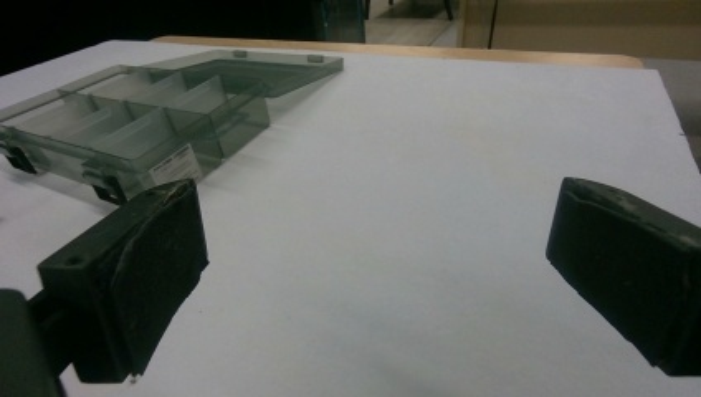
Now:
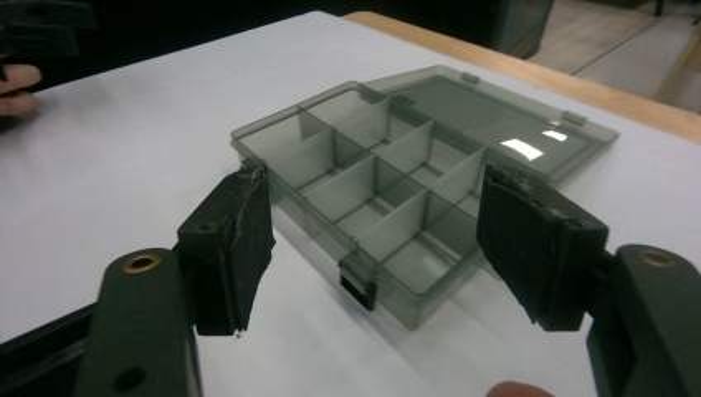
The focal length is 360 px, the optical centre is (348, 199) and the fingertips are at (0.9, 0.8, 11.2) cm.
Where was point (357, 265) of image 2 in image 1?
[93, 165]
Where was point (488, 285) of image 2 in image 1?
[232, 167]
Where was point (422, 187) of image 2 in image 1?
[161, 106]
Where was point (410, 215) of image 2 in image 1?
[155, 129]
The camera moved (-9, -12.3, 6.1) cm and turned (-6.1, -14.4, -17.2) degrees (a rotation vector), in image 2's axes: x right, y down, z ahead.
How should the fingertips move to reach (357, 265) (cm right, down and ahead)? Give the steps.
In image 1: (93, 165)
Lens distortion: small
With the camera's turn undone = (93, 165) rotated by (6.1, 14.4, 17.2) degrees = (229, 78)
Disparity in y = 78 − 265 = -187 px
Pixels from centre = 78 − 199 = -121 px
Depth = (focal length × move down − pixels from centre × move ahead) ÷ disparity = (360 × (-12.3) − (-121) × 6.1) ÷ (-187) = (-4428 − (-738.1)) ÷ (-187) = -3689.9 ÷ (-187) = 19.7 cm
Right of the camera = (x − centre x) × depth ÷ focal length = (357 − 348) × 19.7 ÷ 360 = 0.5 cm
Down from the camera = (y − centre y) × depth ÷ focal length = (265 − 199) × 19.7 ÷ 360 = 3.6 cm
Offset = (right, down, depth) − fingertips = (0.5, 3.6, 19.7) − (0.9, 0.8, 11.2) = (-0.4, 2.8, 8.5) cm
Between the fingers? no
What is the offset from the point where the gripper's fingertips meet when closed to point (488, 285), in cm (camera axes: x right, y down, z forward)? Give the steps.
In image 1: (232, 167)
Lens distortion: small
With the camera's turn undone = (232, 167) rotated by (6.1, 14.4, 17.2) degrees = (343, 111)
Disparity in y = 111 − 285 = -174 px
Pixels from centre = 111 − 199 = -88 px
Depth = (focal length × move down − pixels from centre × move ahead) ÷ disparity = (360 × (-12.3) − (-88) × 6.1) ÷ (-174) = (-4428 − (-536.8)) ÷ (-174) = -3891.2 ÷ (-174) = 22.4 cm
Right of the camera = (x − centre x) × depth ÷ focal length = (488 − 348) × 22.4 ÷ 360 = 8.7 cm
Down from the camera = (y − centre y) × depth ÷ focal length = (285 − 199) × 22.4 ÷ 360 = 5.4 cm
Offset = (right, down, depth) − fingertips = (8.7, 5.4, 22.4) − (0.9, 0.8, 11.2) = (7.8, 4.6, 11.2) cm
Between the fingers? no
